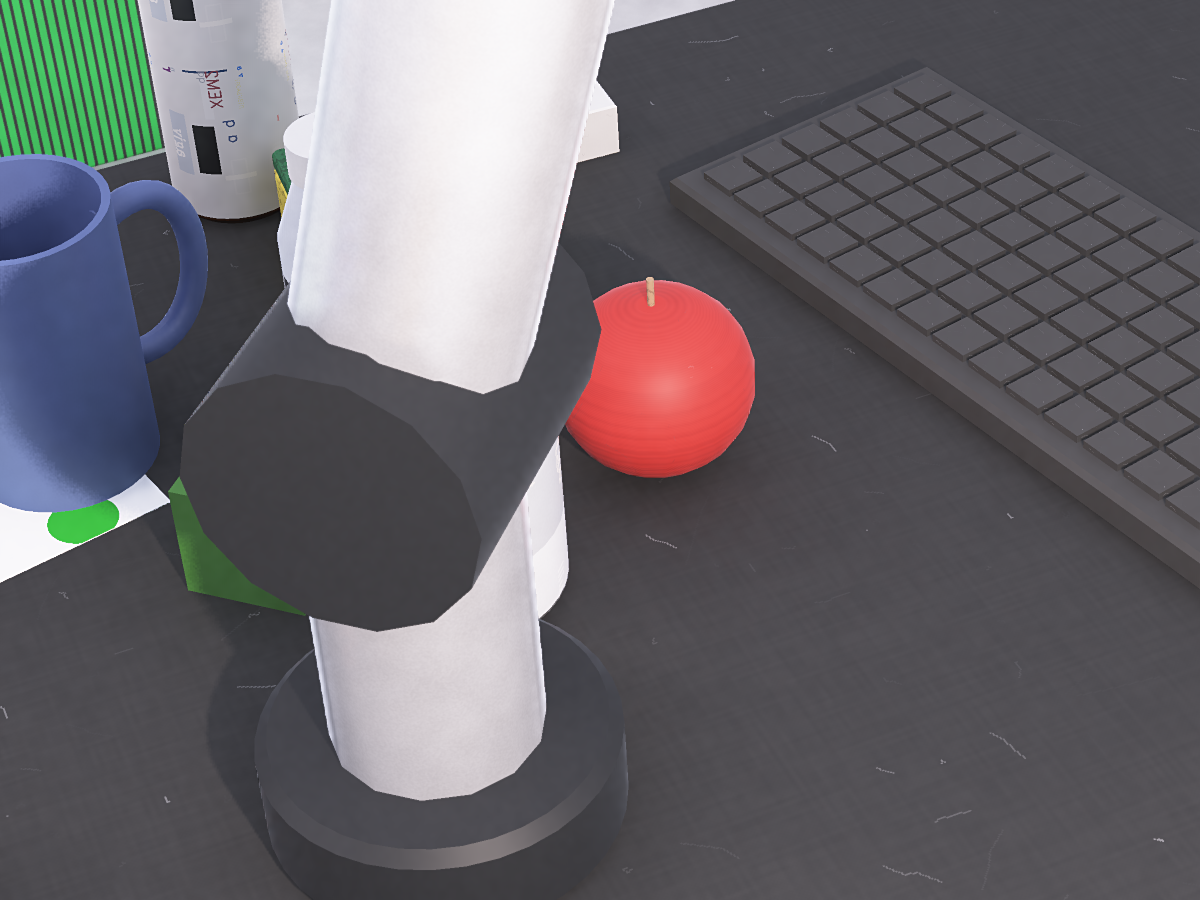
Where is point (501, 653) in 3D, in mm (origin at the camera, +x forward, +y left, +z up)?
(715, 27, -55)

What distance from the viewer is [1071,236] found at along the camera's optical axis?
96.4cm

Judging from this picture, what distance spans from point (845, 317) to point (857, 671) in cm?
17.4

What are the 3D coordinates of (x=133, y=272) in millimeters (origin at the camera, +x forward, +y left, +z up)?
(1007, 178, 68)

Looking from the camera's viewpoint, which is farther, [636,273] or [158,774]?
[636,273]

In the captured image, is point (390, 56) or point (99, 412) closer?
point (390, 56)

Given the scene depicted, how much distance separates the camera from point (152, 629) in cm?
85.0

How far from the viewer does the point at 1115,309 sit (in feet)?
3.04

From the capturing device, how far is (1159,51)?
3.582 feet

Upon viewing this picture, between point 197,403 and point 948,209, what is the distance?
0.942 ft

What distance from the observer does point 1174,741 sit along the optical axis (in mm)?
789

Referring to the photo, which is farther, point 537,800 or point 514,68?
point 537,800

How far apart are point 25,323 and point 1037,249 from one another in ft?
1.19

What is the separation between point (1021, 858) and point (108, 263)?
1.145 feet

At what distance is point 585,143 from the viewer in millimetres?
1045

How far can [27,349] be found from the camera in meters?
0.85

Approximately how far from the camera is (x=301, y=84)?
8.837 feet
